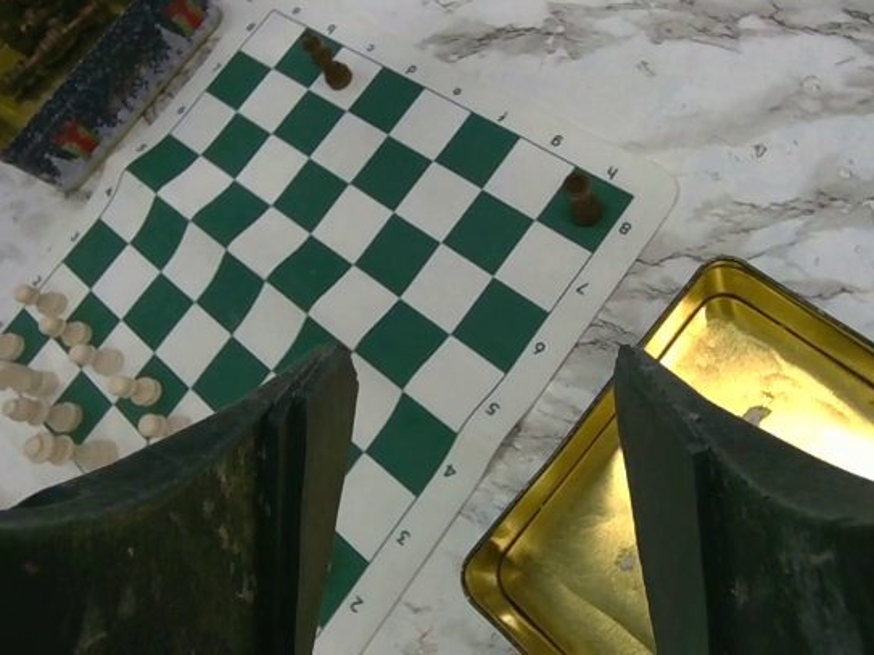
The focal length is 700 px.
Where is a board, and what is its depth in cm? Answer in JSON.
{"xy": [309, 216], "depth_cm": 40.9}
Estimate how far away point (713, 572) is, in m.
0.076
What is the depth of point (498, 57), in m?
0.415
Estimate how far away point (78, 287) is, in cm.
44.2
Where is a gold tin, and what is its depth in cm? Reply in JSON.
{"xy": [44, 55], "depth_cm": 51.0}
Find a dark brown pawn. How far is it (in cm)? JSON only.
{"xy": [585, 208], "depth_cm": 34.4}
